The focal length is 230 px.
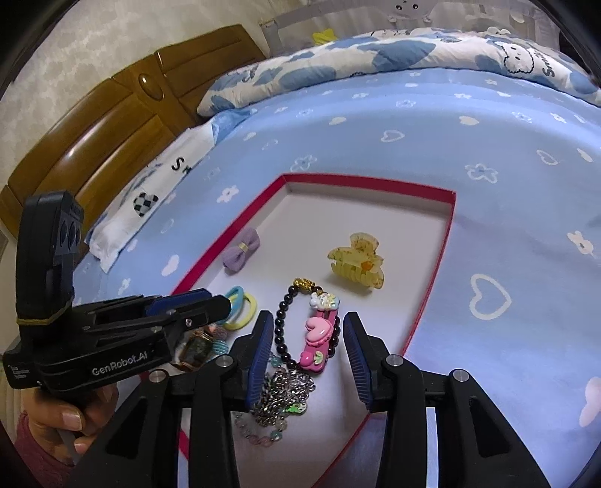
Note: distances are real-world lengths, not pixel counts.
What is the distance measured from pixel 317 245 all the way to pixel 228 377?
0.162m

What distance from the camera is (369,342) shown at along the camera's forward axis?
9.2 centimetres

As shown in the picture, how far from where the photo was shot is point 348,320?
4.50 inches

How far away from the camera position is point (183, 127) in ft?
2.811

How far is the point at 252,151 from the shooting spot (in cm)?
44.1

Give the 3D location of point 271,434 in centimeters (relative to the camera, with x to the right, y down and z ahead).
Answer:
(-2.2, 11.7, 11.9)

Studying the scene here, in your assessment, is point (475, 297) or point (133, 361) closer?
point (133, 361)

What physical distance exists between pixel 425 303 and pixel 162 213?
542mm

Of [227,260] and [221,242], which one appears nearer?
[227,260]

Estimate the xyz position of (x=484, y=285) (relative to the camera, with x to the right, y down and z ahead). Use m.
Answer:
(0.133, 0.021, 0.132)

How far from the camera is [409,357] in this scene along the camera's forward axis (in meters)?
0.126

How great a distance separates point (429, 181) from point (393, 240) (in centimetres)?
9.3

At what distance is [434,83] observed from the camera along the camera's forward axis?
15.21 inches

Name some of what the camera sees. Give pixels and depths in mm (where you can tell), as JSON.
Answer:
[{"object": "silver chain", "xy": [282, 394]}, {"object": "purple bow", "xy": [240, 252], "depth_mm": 231}, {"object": "black bead bracelet", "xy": [282, 323]}, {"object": "pink hair clip", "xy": [319, 338], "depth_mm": 139}, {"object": "pillow", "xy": [150, 195], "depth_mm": 506}, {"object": "red-rimmed white tray", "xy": [403, 275], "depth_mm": 165}]

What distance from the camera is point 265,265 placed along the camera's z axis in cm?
22.8

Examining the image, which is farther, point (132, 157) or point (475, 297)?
point (132, 157)

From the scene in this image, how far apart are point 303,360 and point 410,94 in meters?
0.536

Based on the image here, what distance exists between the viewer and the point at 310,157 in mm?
332
